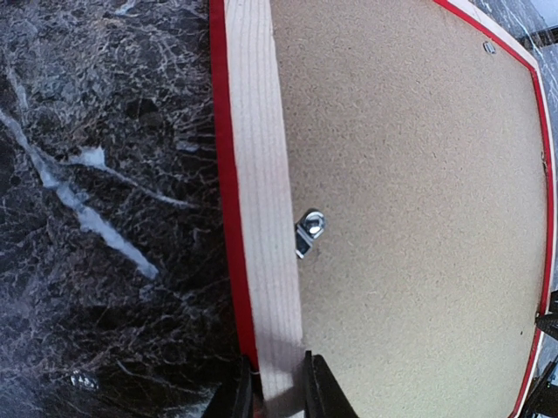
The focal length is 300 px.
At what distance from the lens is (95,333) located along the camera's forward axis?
79mm

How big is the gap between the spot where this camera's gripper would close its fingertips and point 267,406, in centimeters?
1.4

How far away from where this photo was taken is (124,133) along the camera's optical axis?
0.08 metres

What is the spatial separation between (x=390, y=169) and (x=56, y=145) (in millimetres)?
123

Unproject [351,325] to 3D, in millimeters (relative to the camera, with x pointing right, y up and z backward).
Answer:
(32, -45, -109)

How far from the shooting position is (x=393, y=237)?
0.12m

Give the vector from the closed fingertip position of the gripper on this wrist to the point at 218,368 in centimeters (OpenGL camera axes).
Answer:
(-2.2, -0.3, -0.4)

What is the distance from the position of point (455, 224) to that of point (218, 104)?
12.9 centimetres

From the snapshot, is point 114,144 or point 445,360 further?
point 445,360

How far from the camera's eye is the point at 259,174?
8.3cm

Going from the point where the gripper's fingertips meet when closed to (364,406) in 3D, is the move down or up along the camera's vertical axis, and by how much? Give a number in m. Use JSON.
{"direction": "down", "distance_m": 0.039}

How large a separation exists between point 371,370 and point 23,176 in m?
0.15

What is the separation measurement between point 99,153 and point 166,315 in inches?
2.18

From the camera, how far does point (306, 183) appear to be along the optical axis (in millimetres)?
101

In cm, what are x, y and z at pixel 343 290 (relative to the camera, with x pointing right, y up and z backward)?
(2.7, -3.0, -10.7)

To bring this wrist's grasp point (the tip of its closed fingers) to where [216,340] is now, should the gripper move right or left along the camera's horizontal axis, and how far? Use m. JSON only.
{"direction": "left", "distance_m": 0.021}

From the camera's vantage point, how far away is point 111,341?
0.267ft

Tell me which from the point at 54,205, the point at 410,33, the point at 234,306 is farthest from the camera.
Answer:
the point at 410,33

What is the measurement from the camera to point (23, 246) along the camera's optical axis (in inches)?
2.74

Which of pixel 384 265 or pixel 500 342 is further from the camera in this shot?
pixel 500 342

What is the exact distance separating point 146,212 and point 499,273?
8.34 inches

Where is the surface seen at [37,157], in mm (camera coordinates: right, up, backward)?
(-71, 16, -71)

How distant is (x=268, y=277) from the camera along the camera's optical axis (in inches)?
3.22

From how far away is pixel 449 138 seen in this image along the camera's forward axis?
0.449 ft

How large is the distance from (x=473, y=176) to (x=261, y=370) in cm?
15.2

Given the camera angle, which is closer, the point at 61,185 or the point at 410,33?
the point at 61,185

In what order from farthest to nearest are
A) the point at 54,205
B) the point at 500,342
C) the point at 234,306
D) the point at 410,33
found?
the point at 500,342 → the point at 410,33 → the point at 234,306 → the point at 54,205
